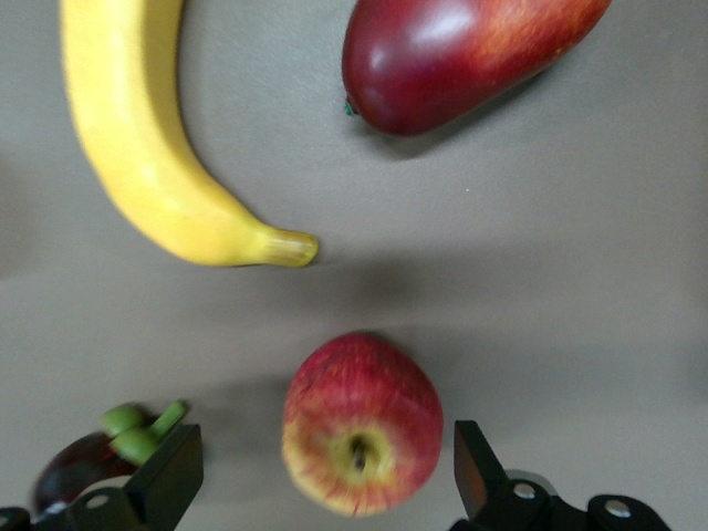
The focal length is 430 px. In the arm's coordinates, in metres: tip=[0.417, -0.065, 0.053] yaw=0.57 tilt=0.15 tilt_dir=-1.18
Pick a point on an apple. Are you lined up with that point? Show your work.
Apple: at (362, 423)
Spot straight below the gripper: (333, 411)
Offset right in the image ≈ 0.011 m
Offset up in the image ≈ -0.006 m
Image right, in the arm's axes = (cos(yaw), sin(yaw)) = (cos(0.57), sin(0.57)) = (0.842, 0.540)
Image up, in the arm's axes = (-sin(yaw), cos(yaw)) = (-0.540, 0.842)
Move = offset right × image right + offset up × image up = 0.011 × (0.842, 0.540) + (-0.006) × (-0.540, 0.842) = (0.013, 0.001) m
New position = tip + move = (0.417, -0.065) + (0.013, 0.001) = (0.430, -0.064) m
Length of the move = √(0.013² + 0.001²) = 0.013 m
Lined up (within 0.02 m)? 0.013 < 0.02, so yes
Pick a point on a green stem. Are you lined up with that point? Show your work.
Green stem: at (137, 445)
Spot straight below the gripper: (333, 411)
Offset right in the image ≈ -0.098 m
Offset up in the image ≈ -0.030 m
Image right, in the arm's axes = (cos(yaw), sin(yaw)) = (cos(0.57), sin(0.57)) = (0.842, 0.540)
Image up, in the arm's axes = (-sin(yaw), cos(yaw)) = (-0.540, 0.842)
Move = offset right × image right + offset up × image up = -0.098 × (0.842, 0.540) + (-0.030) × (-0.540, 0.842) = (-0.066, -0.078) m
New position = tip + move = (0.417, -0.065) + (-0.066, -0.078) = (0.351, -0.143) m
Length of the move = √((-0.066)² + (-0.078)²) = 0.102 m
Lined up (within 0.02 m)? 0.102 ≥ 0.02, so no
